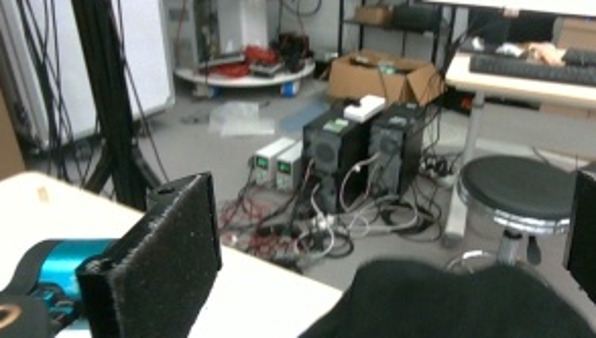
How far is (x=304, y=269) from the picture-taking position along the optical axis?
1486mm

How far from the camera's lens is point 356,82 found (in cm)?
263.1

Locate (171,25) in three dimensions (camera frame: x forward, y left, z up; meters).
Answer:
(2.828, 0.766, 0.885)

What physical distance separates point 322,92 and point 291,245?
1.701 metres

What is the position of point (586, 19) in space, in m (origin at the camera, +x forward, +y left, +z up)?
(1.348, -0.944, 0.490)

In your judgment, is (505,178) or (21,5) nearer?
(505,178)

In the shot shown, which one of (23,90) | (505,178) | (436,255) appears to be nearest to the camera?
(505,178)

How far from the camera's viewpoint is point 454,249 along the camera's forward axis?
1553 mm

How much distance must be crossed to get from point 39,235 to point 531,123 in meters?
1.631

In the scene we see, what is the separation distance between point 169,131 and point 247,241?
1.110 meters

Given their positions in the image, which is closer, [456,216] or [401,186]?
[456,216]

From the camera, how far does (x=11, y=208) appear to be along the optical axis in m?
0.676

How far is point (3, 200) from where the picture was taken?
0.700m

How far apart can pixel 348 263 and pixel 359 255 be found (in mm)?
59

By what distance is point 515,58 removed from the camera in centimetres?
146.4

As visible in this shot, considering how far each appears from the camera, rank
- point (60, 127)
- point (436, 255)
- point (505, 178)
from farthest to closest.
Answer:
point (436, 255), point (60, 127), point (505, 178)

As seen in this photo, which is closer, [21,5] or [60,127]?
[21,5]

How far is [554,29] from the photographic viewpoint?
197.3cm

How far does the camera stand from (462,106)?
268.5 cm

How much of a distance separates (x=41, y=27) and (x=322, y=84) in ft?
6.940

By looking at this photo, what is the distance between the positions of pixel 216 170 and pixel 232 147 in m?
0.233

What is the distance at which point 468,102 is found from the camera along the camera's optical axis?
2.655 m

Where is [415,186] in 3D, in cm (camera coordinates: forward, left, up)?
(194.5, -53.4, -7.8)
